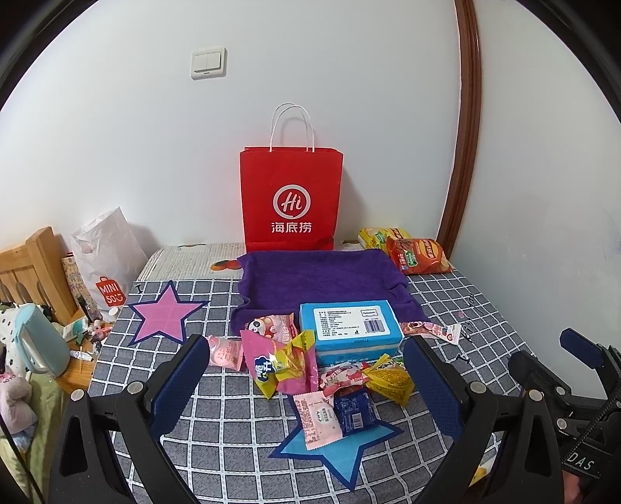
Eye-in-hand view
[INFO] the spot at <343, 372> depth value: 12 in
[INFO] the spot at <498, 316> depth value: 18 in
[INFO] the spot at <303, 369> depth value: 12 in
